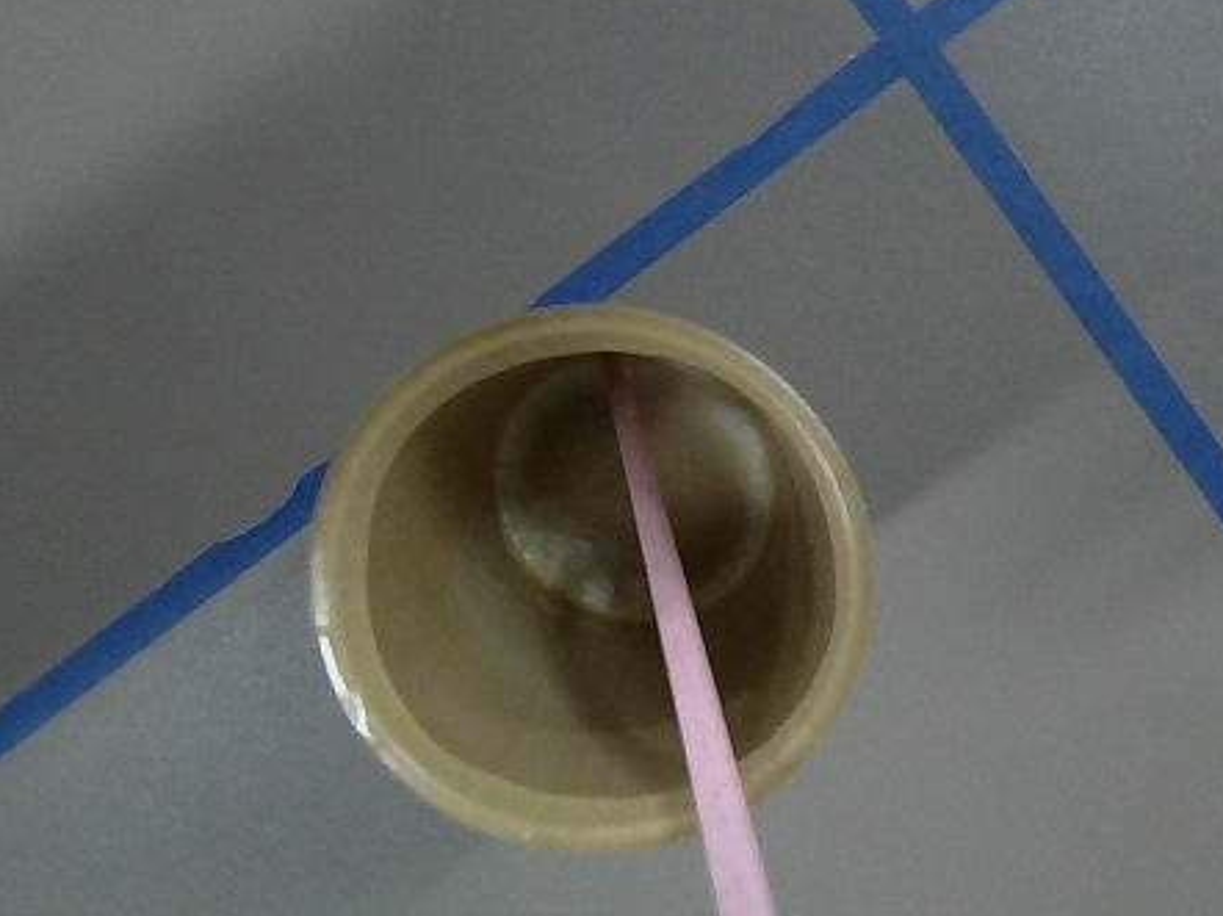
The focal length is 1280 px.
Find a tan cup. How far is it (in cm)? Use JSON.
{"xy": [485, 621], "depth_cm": 25.8}
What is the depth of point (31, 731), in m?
0.32
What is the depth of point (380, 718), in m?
0.19
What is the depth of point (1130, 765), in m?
0.32
